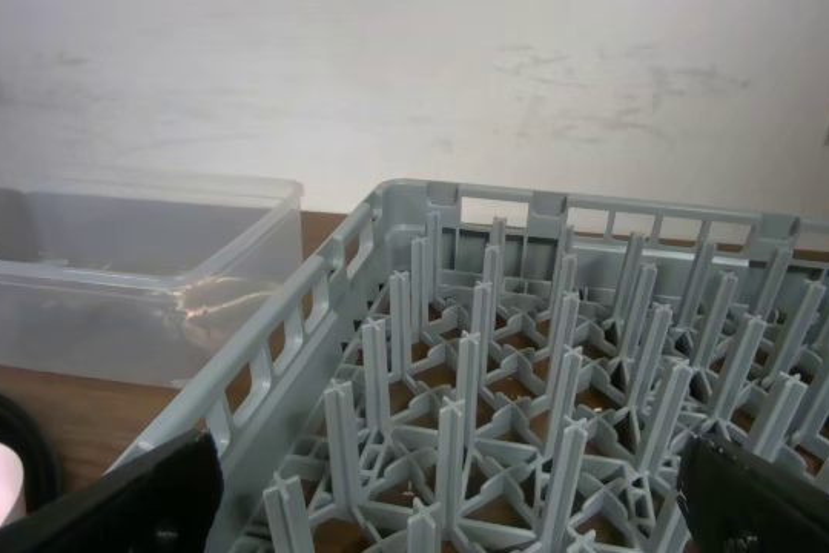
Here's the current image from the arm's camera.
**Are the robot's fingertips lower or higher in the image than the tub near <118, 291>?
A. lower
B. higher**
A.

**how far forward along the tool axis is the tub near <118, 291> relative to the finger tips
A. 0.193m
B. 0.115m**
A.

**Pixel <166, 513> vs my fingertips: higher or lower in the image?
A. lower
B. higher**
A.

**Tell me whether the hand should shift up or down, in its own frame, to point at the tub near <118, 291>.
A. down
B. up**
A.

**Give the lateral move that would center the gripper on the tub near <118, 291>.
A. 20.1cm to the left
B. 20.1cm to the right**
A.

